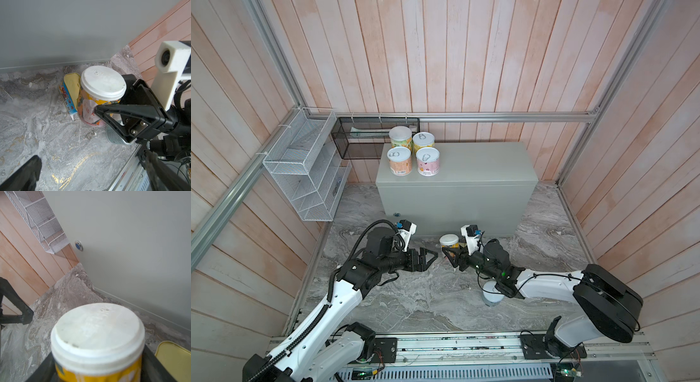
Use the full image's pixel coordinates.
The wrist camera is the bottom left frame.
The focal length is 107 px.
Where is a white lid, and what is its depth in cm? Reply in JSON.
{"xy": [98, 334], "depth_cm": 5.9}
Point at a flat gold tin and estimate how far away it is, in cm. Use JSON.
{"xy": [179, 358], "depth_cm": 14.8}
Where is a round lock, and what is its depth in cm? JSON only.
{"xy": [79, 245], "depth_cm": 26.1}
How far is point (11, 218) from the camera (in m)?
0.462
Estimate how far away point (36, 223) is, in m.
0.452
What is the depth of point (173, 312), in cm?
18.9
